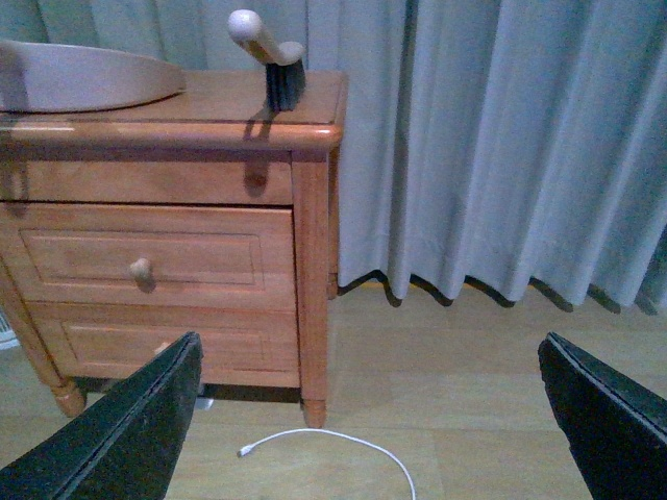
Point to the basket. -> Not in frame
